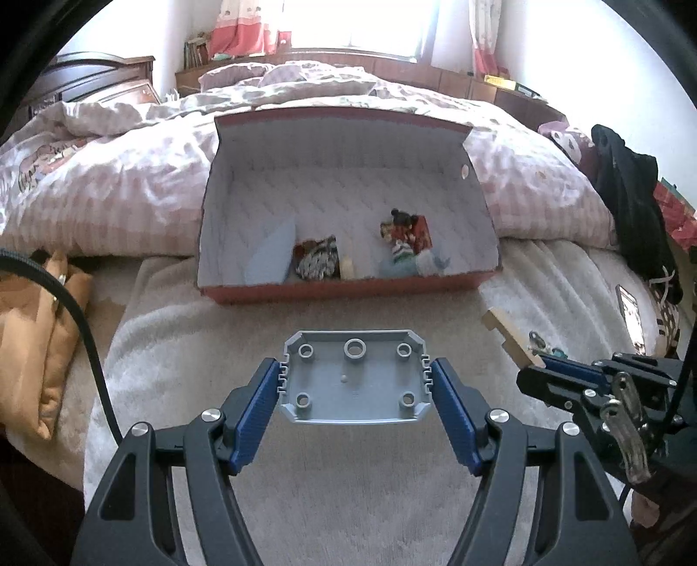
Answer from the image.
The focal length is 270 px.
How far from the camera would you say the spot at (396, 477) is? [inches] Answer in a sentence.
The estimated depth of the spot at (396, 477) from the camera is 5.7 in.
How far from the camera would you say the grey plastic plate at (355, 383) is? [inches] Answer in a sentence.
The estimated depth of the grey plastic plate at (355, 383) from the camera is 4.5 in.
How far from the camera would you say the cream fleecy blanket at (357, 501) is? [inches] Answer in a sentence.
The estimated depth of the cream fleecy blanket at (357, 501) from the camera is 5.2 in.
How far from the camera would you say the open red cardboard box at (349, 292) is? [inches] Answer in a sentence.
The estimated depth of the open red cardboard box at (349, 292) from the camera is 9.1 in.
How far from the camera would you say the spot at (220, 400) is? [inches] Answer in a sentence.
The estimated depth of the spot at (220, 400) from the camera is 6.7 in.
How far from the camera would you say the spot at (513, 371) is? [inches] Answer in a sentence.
The estimated depth of the spot at (513, 371) from the camera is 8.0 in.
